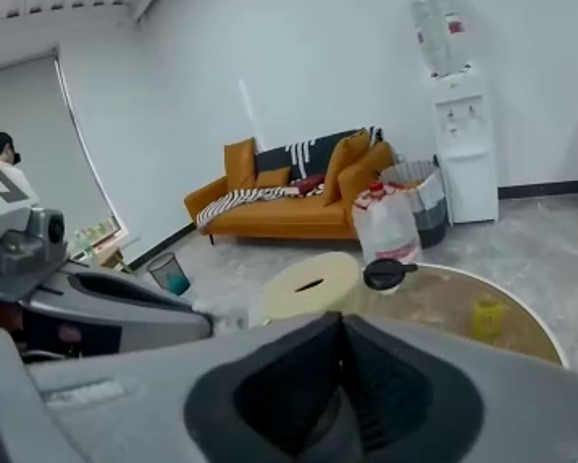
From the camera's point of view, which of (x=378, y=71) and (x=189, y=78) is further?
(x=189, y=78)

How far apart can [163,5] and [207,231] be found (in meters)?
2.620

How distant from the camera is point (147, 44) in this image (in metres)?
2.470

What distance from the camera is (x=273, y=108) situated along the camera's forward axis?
195.9 cm

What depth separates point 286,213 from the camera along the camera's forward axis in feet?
4.999

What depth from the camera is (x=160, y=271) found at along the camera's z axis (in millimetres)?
1822

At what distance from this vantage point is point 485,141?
0.951 metres

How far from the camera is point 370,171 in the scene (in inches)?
49.93

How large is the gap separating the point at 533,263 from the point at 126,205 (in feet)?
11.519

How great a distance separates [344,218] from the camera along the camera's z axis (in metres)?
1.257

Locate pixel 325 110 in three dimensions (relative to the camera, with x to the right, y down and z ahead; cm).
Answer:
(25.5, -91.5, 169.5)

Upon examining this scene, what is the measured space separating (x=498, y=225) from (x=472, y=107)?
0.708 m

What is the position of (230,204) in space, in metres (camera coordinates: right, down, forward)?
(-0.503, -0.225, 2.087)

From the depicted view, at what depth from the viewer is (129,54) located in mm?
2355

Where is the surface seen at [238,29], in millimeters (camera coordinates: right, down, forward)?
(-519, -1711, 1717)

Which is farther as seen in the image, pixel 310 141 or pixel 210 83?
pixel 210 83

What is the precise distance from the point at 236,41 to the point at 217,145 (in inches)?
45.07

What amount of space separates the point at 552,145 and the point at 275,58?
210.3 cm

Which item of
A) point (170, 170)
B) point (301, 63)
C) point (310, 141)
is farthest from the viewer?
point (170, 170)

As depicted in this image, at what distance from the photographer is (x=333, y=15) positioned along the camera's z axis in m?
1.249

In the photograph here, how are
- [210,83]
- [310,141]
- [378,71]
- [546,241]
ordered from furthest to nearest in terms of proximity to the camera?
1. [210,83]
2. [310,141]
3. [378,71]
4. [546,241]

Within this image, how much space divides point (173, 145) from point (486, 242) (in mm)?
3368

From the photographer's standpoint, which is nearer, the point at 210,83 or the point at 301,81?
the point at 301,81
